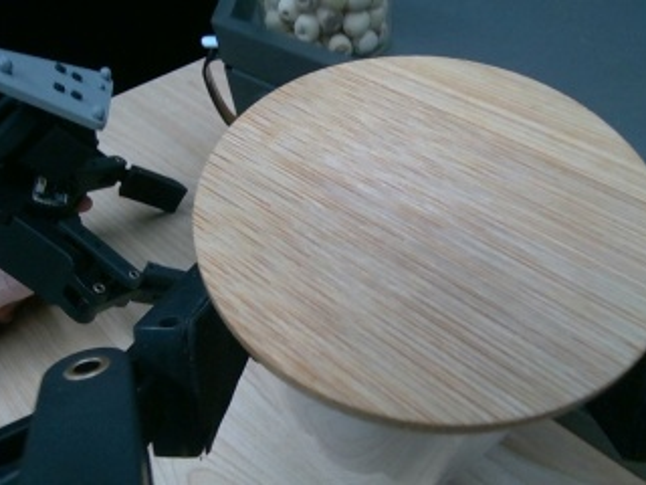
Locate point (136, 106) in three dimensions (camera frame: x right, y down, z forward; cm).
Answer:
(-18.3, -13.4, 44.7)

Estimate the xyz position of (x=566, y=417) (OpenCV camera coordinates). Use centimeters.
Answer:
(10.8, 7.8, 18.6)

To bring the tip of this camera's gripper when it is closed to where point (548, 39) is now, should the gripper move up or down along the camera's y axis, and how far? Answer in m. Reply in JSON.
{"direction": "up", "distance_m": 0.107}

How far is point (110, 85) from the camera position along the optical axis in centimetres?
23.6

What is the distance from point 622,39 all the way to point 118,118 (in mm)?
413

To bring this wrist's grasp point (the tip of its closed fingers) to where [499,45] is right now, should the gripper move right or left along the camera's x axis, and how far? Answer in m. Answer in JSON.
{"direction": "right", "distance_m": 0.069}

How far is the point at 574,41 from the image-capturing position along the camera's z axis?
20.6 cm

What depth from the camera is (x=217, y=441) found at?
21.3cm

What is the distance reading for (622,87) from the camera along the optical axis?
0.172 meters

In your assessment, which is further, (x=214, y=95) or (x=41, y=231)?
(x=214, y=95)

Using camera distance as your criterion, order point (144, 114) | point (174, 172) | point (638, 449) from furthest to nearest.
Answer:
point (144, 114)
point (174, 172)
point (638, 449)

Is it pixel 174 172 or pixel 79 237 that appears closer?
pixel 79 237

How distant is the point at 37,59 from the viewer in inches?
8.17

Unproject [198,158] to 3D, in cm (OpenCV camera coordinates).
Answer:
(-10.2, -7.0, 37.4)

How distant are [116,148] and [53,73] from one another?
200 mm

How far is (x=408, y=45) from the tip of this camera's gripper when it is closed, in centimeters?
14.9

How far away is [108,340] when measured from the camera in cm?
25.9

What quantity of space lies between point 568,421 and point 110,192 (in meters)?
0.342

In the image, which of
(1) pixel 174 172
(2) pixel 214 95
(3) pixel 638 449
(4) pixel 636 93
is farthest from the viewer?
(1) pixel 174 172

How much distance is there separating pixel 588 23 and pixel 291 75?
0.163 meters

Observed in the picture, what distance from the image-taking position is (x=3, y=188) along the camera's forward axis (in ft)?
0.695

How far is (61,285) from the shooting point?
209 millimetres

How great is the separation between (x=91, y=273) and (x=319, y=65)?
0.469 feet

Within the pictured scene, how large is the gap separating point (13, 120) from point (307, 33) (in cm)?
13.2

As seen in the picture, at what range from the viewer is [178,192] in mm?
320

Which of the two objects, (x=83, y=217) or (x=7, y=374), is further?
(x=83, y=217)

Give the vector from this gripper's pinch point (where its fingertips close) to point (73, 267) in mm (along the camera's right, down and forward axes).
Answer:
(-129, 5, 94)
